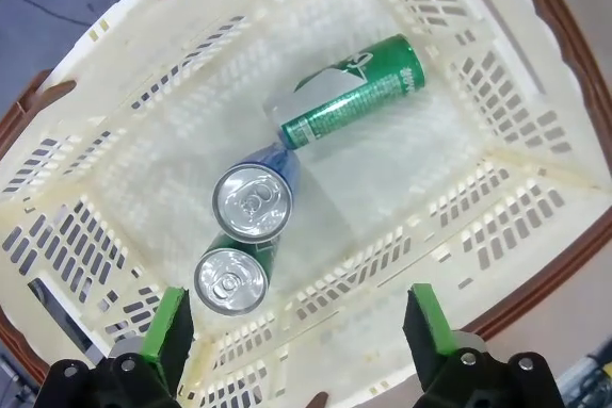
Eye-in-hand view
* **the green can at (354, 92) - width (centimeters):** 4.7
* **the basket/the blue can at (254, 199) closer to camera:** basket
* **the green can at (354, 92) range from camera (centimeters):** 29.8
